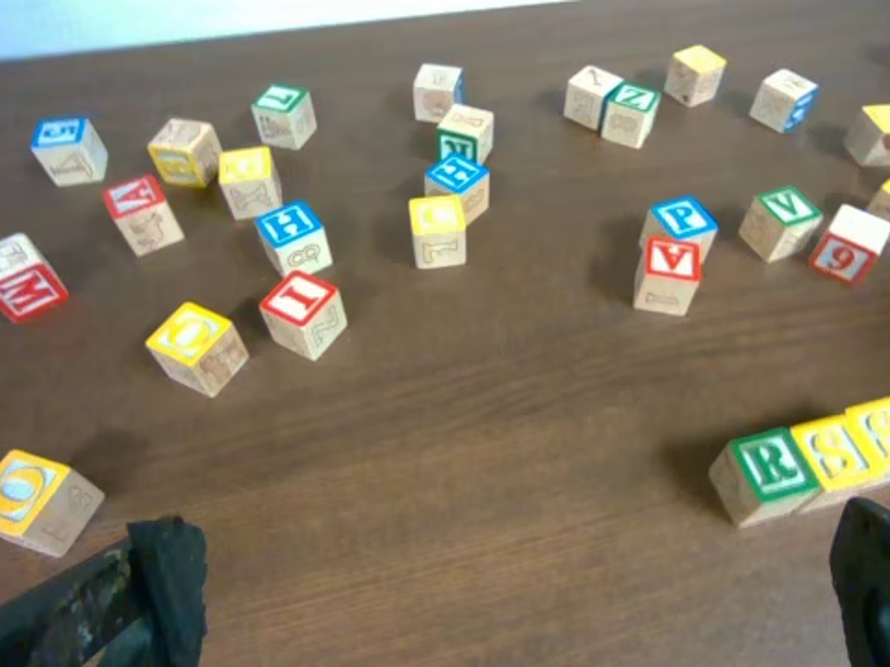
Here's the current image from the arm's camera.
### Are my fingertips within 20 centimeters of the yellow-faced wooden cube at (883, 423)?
No.

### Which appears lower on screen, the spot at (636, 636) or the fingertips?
The spot at (636, 636).

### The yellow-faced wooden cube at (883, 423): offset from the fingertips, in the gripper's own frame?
17.9 centimeters to the right; 8.7 centimeters down; 16.2 centimeters forward.

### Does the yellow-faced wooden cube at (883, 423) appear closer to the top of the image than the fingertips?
Yes.

